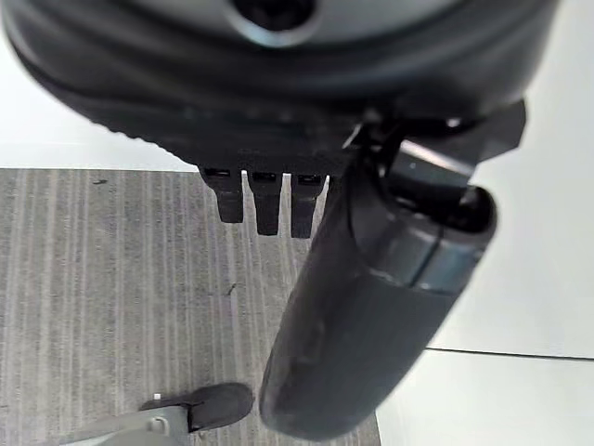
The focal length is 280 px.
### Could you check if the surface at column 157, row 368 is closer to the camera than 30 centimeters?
No.

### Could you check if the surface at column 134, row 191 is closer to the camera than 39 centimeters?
No.

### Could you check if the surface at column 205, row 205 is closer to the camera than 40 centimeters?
No.

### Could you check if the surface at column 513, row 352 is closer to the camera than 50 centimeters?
Yes.

